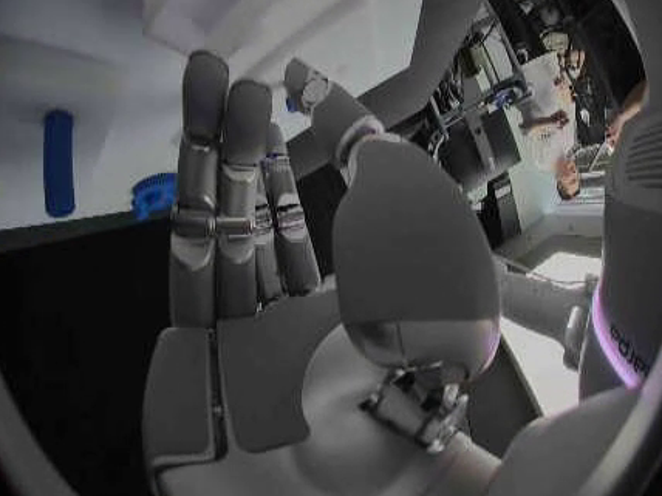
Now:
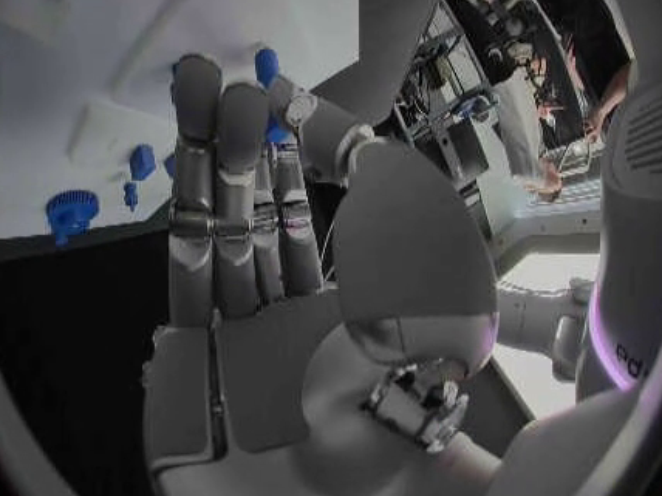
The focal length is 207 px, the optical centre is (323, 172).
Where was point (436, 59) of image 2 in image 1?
[471, 46]
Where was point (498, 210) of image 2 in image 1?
[528, 205]
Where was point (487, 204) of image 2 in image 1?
[518, 197]
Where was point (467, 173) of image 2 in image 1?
[499, 165]
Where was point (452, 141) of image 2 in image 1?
[485, 131]
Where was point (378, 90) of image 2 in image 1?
[420, 86]
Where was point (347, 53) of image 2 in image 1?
[401, 62]
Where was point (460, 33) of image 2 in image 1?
[495, 21]
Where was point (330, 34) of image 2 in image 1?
[392, 51]
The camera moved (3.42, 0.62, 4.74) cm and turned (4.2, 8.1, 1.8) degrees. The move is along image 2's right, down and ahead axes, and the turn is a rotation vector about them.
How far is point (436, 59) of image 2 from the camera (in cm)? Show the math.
In image 1: (471, 46)
Lens distortion: too large to triangulate
Depth by eye ≈ 109.4 cm
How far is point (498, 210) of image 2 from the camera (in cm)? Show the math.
In image 1: (528, 205)
Lens distortion: too large to triangulate
Depth by eye ≈ 282.1 cm
